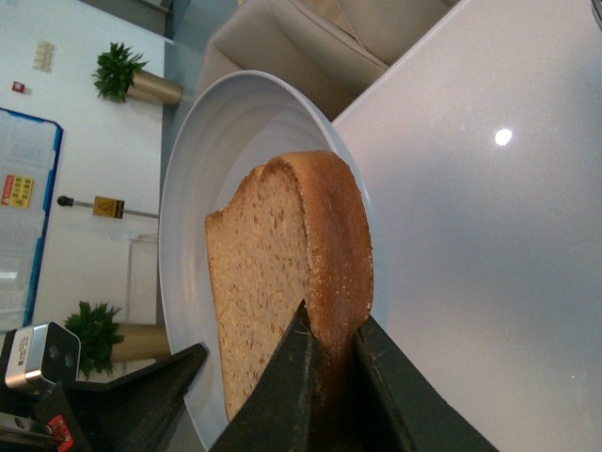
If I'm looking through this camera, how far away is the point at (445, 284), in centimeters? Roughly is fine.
44 cm
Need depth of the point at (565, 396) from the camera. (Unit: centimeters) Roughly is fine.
33 cm
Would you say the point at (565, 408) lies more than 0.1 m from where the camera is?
yes
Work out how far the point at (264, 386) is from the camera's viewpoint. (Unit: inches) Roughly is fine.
3 in
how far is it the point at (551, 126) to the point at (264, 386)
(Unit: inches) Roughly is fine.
17 in
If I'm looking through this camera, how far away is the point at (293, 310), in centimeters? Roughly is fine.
11 cm
